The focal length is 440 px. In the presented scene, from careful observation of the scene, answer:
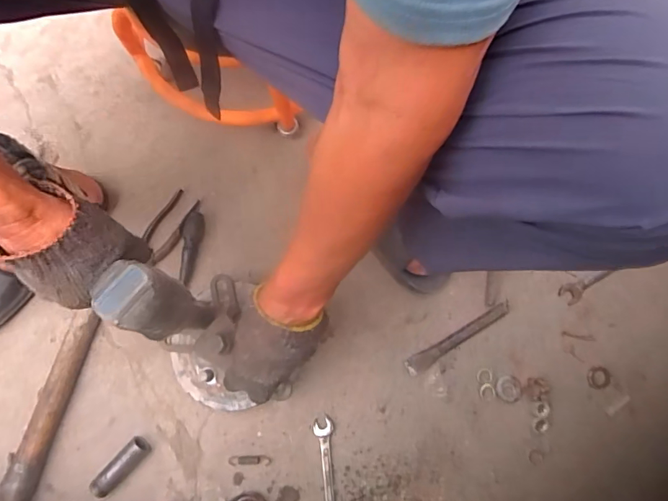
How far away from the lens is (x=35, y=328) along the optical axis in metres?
0.65

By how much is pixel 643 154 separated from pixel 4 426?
0.77 metres

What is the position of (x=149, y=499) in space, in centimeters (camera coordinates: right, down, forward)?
(-24.3, 32.9, 59.2)

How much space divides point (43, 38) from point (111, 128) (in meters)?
0.22

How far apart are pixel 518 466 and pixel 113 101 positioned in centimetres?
80.4

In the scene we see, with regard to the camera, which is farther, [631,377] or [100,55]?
[100,55]

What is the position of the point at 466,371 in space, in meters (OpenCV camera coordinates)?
(0.184, 0.169, 0.605)

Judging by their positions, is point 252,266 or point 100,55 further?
point 100,55

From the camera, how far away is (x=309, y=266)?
14.17 inches

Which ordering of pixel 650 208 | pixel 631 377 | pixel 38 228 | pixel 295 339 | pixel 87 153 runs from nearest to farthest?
pixel 650 208 → pixel 38 228 → pixel 295 339 → pixel 631 377 → pixel 87 153

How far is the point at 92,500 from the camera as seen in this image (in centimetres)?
59.0

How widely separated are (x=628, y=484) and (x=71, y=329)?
782mm

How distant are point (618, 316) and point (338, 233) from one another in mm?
521

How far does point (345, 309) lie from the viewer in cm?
63.8

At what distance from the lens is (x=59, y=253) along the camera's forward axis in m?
0.36

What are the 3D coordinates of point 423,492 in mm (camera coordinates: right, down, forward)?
(118, 317, 573)

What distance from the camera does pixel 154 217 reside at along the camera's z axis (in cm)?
67.3

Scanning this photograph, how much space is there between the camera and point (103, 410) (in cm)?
61.7

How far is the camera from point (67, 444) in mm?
609

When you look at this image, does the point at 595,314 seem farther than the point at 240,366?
Yes

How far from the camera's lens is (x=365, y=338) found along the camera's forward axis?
62.6 centimetres

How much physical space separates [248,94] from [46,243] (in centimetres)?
42.1

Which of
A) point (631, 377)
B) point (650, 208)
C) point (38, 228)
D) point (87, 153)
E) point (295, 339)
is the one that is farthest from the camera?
point (87, 153)
